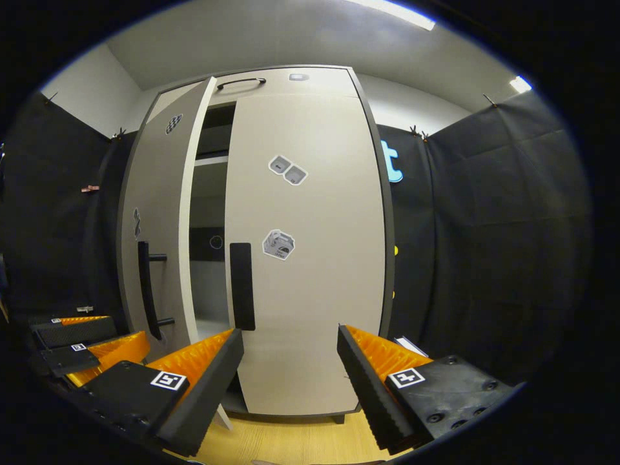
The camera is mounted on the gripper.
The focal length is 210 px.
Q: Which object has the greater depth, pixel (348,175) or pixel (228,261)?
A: Pixel (348,175), it's more distant.
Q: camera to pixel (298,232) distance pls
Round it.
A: Roughly 11 inches from the viewpoint.
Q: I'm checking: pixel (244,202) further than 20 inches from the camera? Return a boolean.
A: false
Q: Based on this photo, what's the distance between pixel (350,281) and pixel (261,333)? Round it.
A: Roughly 6 inches.
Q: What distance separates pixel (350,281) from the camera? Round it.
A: Depth: 11 inches.
